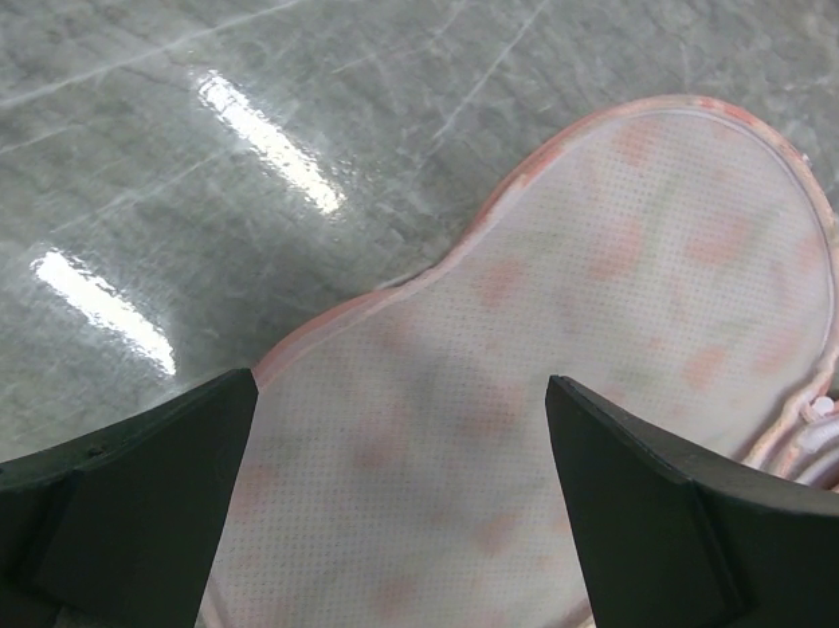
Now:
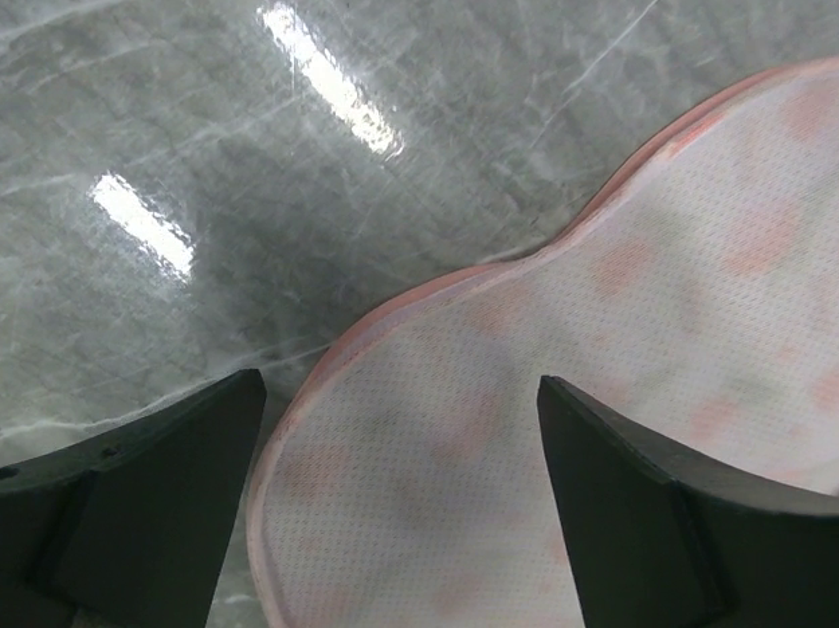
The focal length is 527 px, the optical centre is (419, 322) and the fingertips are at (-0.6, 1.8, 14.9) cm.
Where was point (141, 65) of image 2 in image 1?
[61, 146]
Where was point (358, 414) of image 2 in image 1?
[282, 433]
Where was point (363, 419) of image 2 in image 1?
[286, 437]
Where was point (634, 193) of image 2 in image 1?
[498, 219]
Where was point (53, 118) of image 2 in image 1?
out of view
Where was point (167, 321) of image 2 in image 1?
[98, 365]
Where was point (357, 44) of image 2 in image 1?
[249, 116]
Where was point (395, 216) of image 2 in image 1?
[296, 256]
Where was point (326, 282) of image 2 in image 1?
[241, 317]
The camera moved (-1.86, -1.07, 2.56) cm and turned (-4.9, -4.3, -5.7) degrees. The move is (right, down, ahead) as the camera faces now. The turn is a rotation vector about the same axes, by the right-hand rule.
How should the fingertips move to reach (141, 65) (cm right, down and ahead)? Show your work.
In image 1: (61, 146)
Lens distortion: small, but the shift is too small to rely on once the turn is undone
Depth by eye ≈ 13.7 cm
Right of the camera = (x - centre x) * depth / focal length = (141 - 419) * 13.7 / 527 = -7.2 cm
Down from the camera = (y - centre y) * depth / focal length = (65 - 322) * 13.7 / 527 = -6.7 cm
Offset = (right, down, depth) - fingertips = (-7.2, -6.7, 13.7) - (-0.6, 1.8, 14.9) = (-6.6, -8.5, -1.2) cm
If I closed now, would that point be between the fingertips? no
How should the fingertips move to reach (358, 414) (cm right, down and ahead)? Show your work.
In image 1: (282, 433)
Lens distortion: small
Without the rotation = (282, 433) rotated by (4.9, 4.3, 5.7) degrees = (317, 374)
Parallax in x = 317 - 358 = -41 px
Pixels from centre = 317 - 419 = -102 px
Depth = (focal length * move right - pixels from centre * move ahead) / parallax = (527 * (-1.86) - (-102) * 2.56) / (-41) = (-980.22 - (-261.12)) / (-41) = -719.1 / (-41) = 17.5 cm
Right of the camera = (x - centre x) * depth / focal length = (358 - 419) * 17.5 / 527 = -2.0 cm
Down from the camera = (y - centre y) * depth / focal length = (414 - 322) * 17.5 / 527 = 3.1 cm
Offset = (right, down, depth) - fingertips = (-2.0, 3.1, 17.5) - (-0.6, 1.8, 14.9) = (-1.4, 1.3, 2.6) cm
If I closed now, would that point be between the fingertips? no
